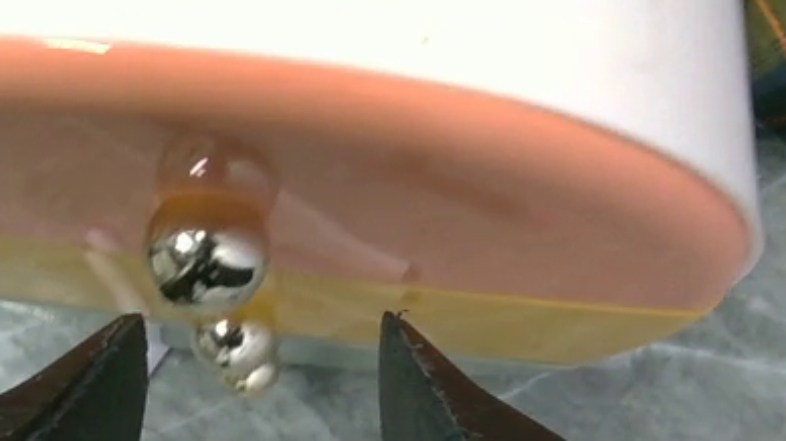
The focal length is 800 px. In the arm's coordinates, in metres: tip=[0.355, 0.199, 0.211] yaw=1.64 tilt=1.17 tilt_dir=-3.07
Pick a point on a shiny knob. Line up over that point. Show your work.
Shiny knob: at (205, 272)
Spot straight below the gripper: (282, 416)
Error right in the picture ≈ -0.009 m
Error up in the picture ≈ 0.009 m
Picture right, in the arm's axes = (cos(yaw), sin(yaw)) = (cos(1.64), sin(1.64)) = (-0.069, 0.998)
Picture up, in the arm's axes = (-sin(yaw), cos(yaw)) = (-0.998, -0.069)
Move = error right × picture right + error up × picture up = -0.009 × (-0.069, 0.998) + 0.009 × (-0.998, -0.069) = (-0.008, -0.010) m
New position = tip + move = (0.355, 0.199) + (-0.008, -0.010) = (0.347, 0.189) m
Length of the move = √((-0.008)² + (-0.010)²) = 0.013 m
Lined up to begin with (within 0.02 m)? 0.013 < 0.02, so yes
